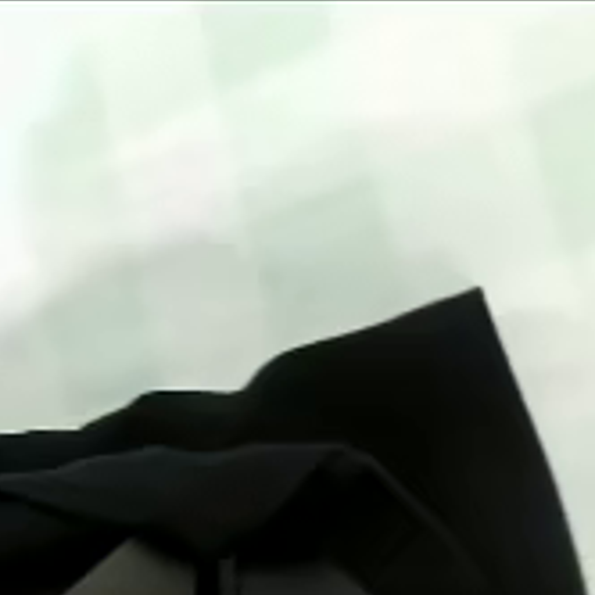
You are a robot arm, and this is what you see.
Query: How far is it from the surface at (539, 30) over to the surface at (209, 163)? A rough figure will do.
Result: 4 inches
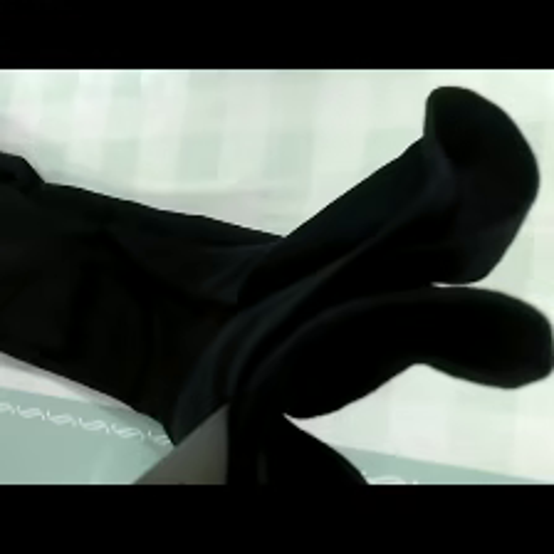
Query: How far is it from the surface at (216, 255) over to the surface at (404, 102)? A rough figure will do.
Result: 7 inches
